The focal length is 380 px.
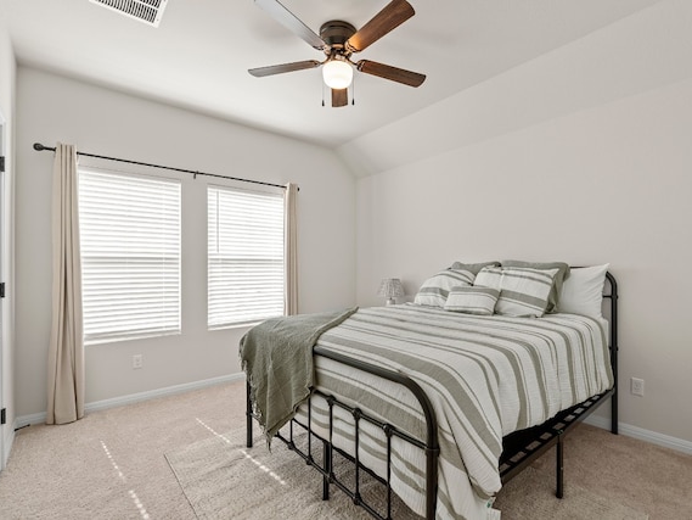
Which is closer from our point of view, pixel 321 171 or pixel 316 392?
pixel 316 392

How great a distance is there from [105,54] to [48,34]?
32 cm

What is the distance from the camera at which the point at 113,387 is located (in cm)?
339

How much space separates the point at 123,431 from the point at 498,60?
388 centimetres

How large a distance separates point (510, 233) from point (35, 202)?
3.96 metres

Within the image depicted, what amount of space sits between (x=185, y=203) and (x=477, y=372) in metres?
3.25

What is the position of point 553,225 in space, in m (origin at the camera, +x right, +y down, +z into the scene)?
(1.76, -0.29, 3.16)

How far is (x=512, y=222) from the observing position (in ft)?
11.4

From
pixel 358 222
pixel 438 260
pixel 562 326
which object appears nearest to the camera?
pixel 562 326

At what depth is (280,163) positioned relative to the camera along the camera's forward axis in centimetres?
448

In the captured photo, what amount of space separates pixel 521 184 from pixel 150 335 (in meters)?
3.67

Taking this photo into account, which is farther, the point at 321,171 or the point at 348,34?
the point at 321,171

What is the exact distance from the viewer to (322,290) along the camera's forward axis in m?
4.87

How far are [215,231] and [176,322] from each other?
0.97 metres

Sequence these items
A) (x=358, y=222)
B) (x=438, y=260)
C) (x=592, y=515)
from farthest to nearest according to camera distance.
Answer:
(x=358, y=222), (x=438, y=260), (x=592, y=515)

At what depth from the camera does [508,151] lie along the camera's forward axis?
350cm

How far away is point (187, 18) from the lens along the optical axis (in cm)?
242

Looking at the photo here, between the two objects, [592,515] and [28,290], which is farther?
[28,290]

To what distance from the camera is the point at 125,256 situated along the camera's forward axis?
347cm

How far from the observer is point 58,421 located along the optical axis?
302cm

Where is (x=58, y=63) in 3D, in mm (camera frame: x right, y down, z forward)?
(-2183, -1493, 3009)

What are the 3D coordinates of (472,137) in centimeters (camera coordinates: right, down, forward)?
(126, -121, 373)

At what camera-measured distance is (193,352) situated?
3.85 metres
